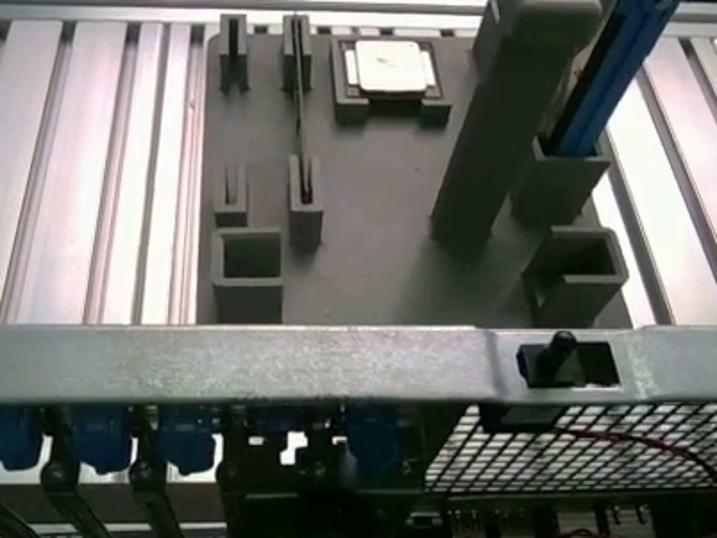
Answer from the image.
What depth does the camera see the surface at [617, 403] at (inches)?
5.4 inches
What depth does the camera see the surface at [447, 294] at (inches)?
13.7 inches
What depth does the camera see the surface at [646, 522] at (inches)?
9.8 inches
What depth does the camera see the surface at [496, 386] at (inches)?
5.3 inches
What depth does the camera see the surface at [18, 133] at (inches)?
15.0 inches
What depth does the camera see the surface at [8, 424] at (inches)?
5.7 inches
